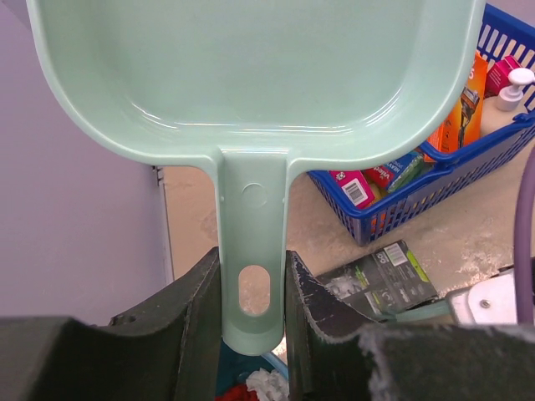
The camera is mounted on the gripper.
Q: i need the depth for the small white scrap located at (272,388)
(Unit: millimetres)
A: ~471 millimetres
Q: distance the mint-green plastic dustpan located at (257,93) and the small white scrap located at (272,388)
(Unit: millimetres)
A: ~462 millimetres
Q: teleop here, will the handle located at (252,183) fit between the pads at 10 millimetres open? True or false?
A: False
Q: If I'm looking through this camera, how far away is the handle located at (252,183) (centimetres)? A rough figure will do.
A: ~12 centimetres
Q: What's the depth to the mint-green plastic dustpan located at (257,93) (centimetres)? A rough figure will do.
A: ~13 centimetres
